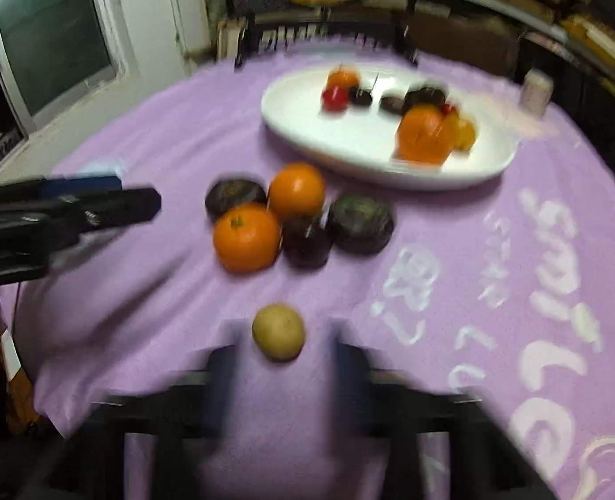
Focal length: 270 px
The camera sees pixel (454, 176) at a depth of 6.0 in.
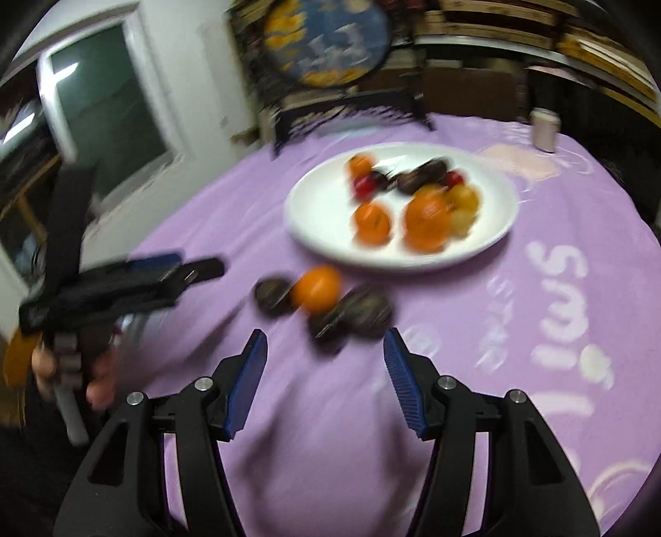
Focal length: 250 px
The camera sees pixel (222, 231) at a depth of 13.0 in.
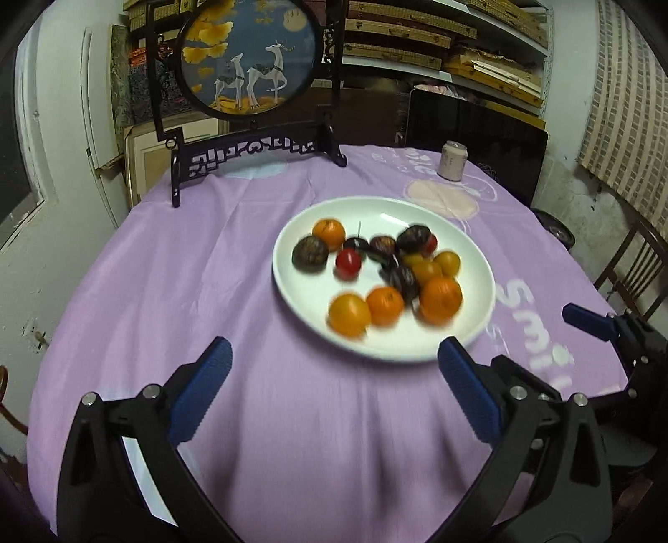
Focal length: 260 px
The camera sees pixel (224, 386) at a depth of 7.2 in.
